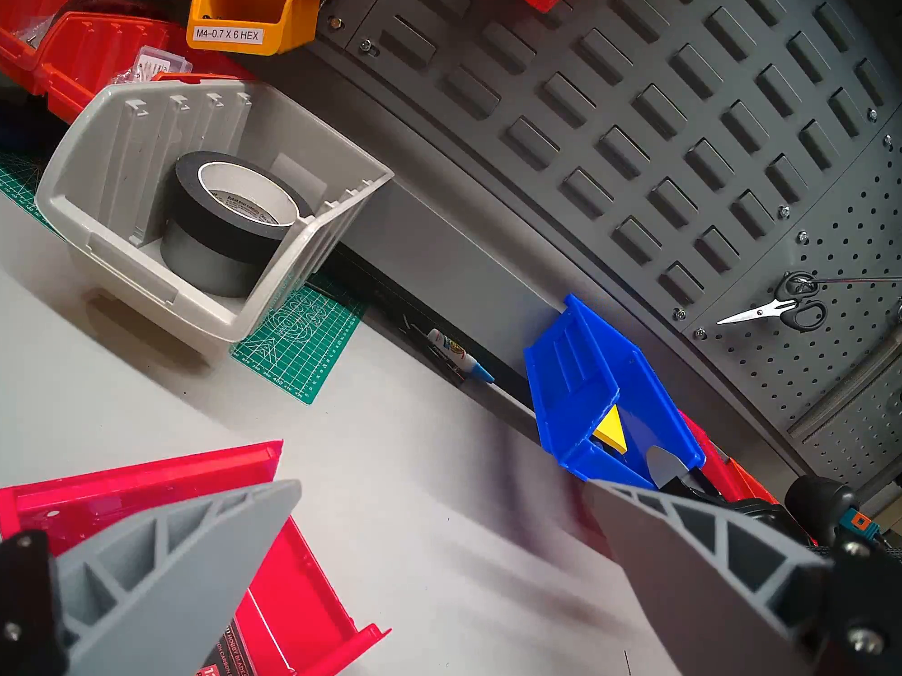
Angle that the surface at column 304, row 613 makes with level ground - 33°
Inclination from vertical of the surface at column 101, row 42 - 8°
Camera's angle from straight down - 68°
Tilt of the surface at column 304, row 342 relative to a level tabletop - 0°
